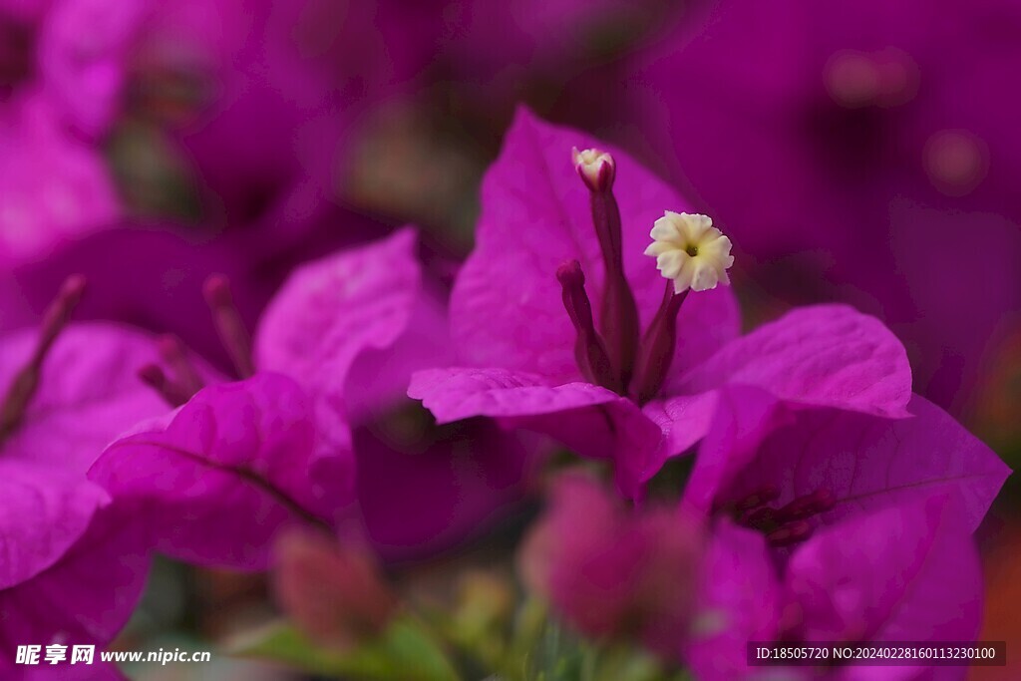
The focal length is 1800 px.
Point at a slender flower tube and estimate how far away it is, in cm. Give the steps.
Position in the image: (612, 261)
Edge pixels: (594, 150), (627, 384)
Size in pixels = √((627 − 594)² + (384 − 150)²) = 236 px
Physical size ≈ 2.0 cm
Distance from the camera = focal length × physical size ÷ size in pixels = 1800 × 2.0 ÷ 236 = 15.3 cm
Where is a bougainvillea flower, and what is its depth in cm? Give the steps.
Position in the image: (625, 293)
Edge pixels: (466, 264), (902, 408)
Size in pixels = √((902 − 466)² + (408 − 264)²) = 459 px
Physical size ≈ 4.0 cm
Distance from the camera = focal length × physical size ÷ size in pixels = 1800 × 4.0 ÷ 459 = 15.7 cm
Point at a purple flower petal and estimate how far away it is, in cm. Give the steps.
Position in the image: (863, 461)
Edge pixels: (702, 458), (1008, 470)
Size in pixels = √((1008 − 702)² + (470 − 458)²) = 306 px
Physical size ≈ 2.5 cm
Distance from the camera = focal length × physical size ÷ size in pixels = 1800 × 2.5 ÷ 306 = 14.7 cm
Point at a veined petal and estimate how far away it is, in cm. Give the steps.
Position in the image: (225, 472)
Edge pixels: (116, 501), (348, 452)
Size in pixels = √((348 − 116)² + (501 − 452)²) = 237 px
Physical size ≈ 2.0 cm
Distance from the camera = focal length × physical size ÷ size in pixels = 1800 × 2.0 ÷ 237 = 15.2 cm
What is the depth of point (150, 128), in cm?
20.5
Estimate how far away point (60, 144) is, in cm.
19.9
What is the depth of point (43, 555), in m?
0.153
